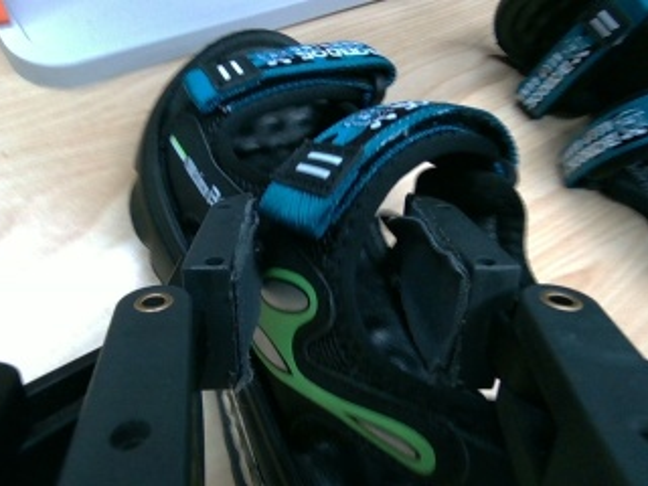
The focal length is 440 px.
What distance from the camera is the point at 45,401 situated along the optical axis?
0.064 metres

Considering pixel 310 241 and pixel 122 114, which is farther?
pixel 122 114

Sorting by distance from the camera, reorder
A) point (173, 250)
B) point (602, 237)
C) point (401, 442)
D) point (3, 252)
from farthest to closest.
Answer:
point (602, 237) > point (3, 252) > point (173, 250) > point (401, 442)

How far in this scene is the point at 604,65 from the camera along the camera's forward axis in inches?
8.38

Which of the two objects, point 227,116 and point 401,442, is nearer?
point 401,442

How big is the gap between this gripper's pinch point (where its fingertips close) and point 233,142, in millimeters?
31

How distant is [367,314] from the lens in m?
0.094

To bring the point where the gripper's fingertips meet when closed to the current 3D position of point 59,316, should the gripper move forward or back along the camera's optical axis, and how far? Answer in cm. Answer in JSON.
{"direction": "forward", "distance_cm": 2.9}

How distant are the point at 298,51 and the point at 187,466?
0.391 feet

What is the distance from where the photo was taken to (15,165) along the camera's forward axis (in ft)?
0.521

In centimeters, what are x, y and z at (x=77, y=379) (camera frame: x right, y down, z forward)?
(-4.0, 2.2, 6.8)

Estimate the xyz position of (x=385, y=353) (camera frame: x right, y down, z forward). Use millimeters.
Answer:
(12, 22, 89)

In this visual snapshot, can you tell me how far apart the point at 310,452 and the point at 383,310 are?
37 millimetres

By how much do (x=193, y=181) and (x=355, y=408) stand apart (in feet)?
0.236

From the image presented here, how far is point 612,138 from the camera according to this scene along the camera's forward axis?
19.0 cm

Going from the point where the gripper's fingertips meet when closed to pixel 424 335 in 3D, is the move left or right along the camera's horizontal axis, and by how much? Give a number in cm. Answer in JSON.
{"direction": "right", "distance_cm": 2.2}

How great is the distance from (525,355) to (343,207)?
0.041 m

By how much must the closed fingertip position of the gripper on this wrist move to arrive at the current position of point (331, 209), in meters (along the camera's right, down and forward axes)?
(0.003, -0.002, -0.022)

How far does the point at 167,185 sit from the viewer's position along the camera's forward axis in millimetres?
130

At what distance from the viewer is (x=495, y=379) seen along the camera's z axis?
8.5 centimetres

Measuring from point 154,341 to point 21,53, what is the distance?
0.173m

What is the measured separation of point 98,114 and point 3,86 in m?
0.041

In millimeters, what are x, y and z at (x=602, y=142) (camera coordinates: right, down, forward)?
(119, -43, 194)

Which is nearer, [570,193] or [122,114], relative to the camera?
[122,114]

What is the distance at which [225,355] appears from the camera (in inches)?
3.12

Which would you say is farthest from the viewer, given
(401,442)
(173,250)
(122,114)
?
(122,114)

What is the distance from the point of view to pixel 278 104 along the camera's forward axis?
12.8 centimetres
